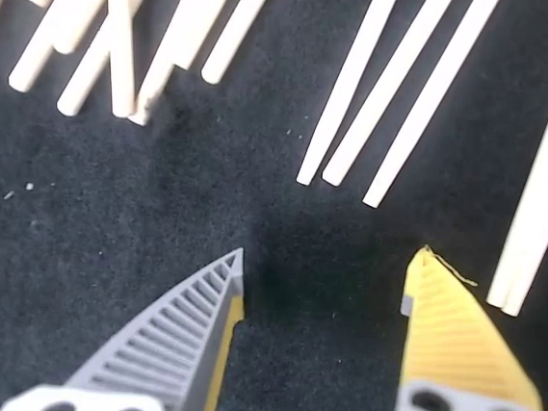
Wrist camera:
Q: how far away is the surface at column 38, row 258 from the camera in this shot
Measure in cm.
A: About 13.8 centimeters from the camera.
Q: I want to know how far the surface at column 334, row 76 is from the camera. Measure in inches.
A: Around 5.0 inches.
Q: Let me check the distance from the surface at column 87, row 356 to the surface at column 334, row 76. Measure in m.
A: Somewhere around 0.117 meters.
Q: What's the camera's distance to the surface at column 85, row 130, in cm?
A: About 13.2 centimeters.
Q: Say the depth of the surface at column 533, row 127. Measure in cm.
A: 12.6 centimeters or so.
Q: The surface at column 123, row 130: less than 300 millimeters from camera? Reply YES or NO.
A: YES
